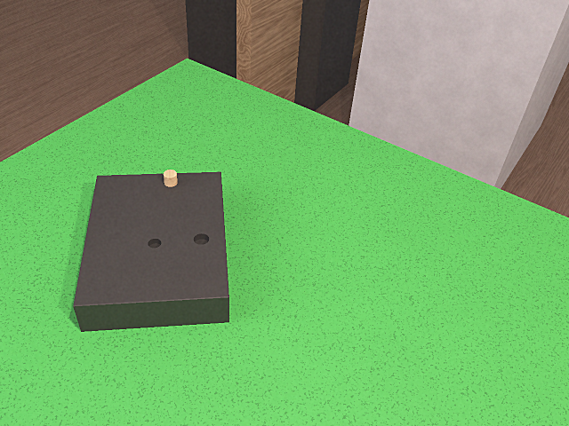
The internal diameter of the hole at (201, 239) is 1.1 cm.
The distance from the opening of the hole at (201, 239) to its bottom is 0.5 cm.
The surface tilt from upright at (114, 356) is 90 degrees.
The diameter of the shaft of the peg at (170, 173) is 1.0 cm.
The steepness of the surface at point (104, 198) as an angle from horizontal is 0 degrees.
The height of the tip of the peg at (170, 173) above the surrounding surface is 0.9 cm.
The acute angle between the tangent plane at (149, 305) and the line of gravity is 2 degrees.
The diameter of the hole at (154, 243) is 0.9 cm.
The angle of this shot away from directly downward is 47 degrees.
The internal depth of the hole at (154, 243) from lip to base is 0.5 cm.
